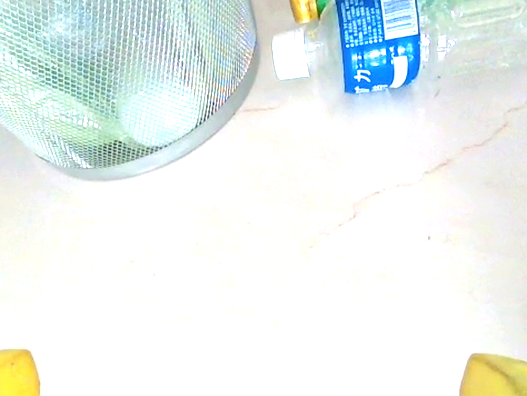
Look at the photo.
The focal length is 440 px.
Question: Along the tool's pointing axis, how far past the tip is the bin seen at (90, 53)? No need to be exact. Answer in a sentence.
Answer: Only counting the approach direction, the bin seen at (90, 53) is forward of the fingertip plane by 19 cm.

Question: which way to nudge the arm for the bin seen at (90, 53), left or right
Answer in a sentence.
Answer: The side of the gripper that the bin seen at (90, 53) is on is the left.

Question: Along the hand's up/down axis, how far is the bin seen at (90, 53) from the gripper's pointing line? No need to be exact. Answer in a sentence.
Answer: From the hand camera's perspective, the bin seen at (90, 53) is offset from the gripper centerline by 5 cm up.

